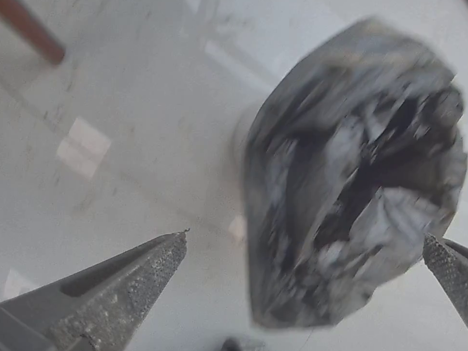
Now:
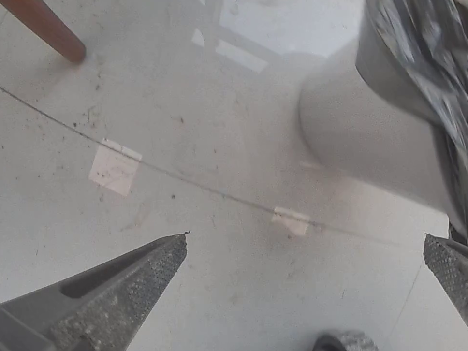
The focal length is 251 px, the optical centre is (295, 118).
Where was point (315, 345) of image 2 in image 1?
[222, 346]
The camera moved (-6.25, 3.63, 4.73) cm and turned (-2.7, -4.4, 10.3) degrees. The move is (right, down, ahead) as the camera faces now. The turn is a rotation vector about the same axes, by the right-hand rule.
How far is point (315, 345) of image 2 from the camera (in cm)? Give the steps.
In image 1: (222, 346)
Lens distortion: too large to triangulate
Estimated depth ~ 32.9 cm
